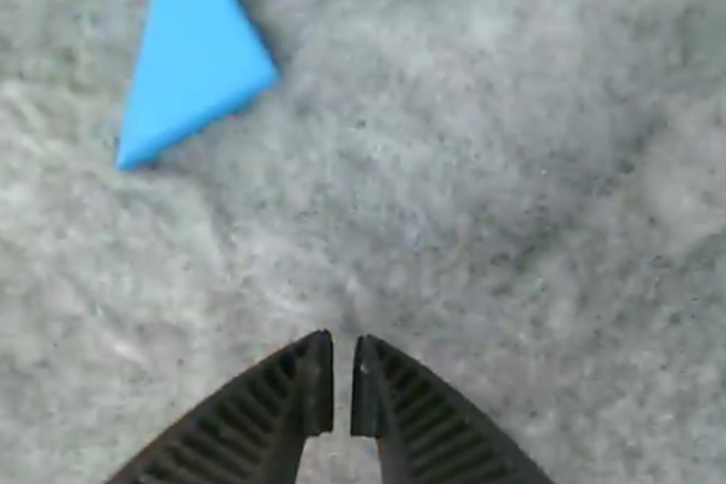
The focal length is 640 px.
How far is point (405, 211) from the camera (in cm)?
13.3
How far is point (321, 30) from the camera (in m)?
0.127
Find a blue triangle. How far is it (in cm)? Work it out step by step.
Location: (194, 50)
Edge pixels: (142, 37), (275, 67)
Span in pixels = √((275 − 142)² + (67 − 37)²) = 136 px
True span ≈ 2.4 cm
Depth = focal length × true span ÷ span in pixels = 640 × 2.4 ÷ 136 = 11.3 cm
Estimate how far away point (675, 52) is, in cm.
13.3
